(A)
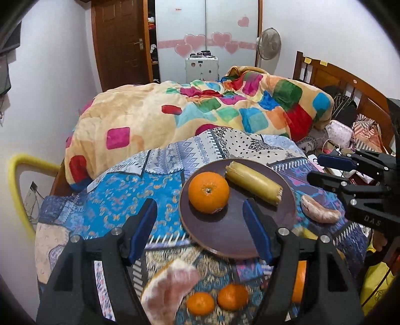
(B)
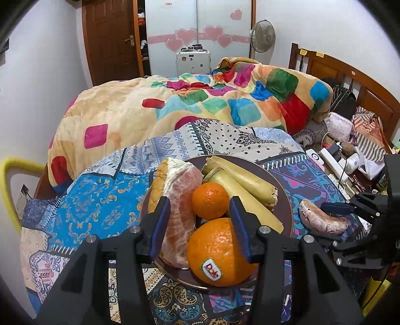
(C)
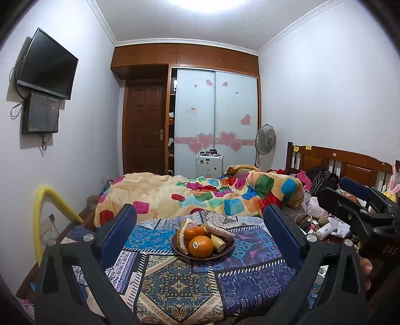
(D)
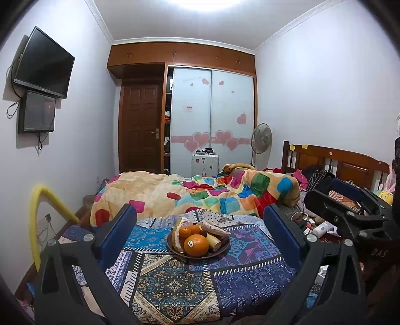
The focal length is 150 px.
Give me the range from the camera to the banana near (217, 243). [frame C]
I'd say 38.7 centimeters.
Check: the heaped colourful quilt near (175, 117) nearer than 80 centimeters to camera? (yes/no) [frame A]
yes
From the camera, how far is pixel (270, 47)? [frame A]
Its depth is about 123.6 centimeters.
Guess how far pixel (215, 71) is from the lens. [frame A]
It's 148.0 centimeters away.
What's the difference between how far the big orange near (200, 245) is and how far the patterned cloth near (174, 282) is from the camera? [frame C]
The gap is 7.9 centimeters.
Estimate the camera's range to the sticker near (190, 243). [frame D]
Approximately 35.7 centimeters.
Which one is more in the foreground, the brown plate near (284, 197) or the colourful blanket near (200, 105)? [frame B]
The brown plate sits closer.
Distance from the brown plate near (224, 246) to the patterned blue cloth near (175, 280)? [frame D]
~17.9 centimeters
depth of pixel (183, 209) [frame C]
The camera is 72.7 centimeters from pixel (183, 209).
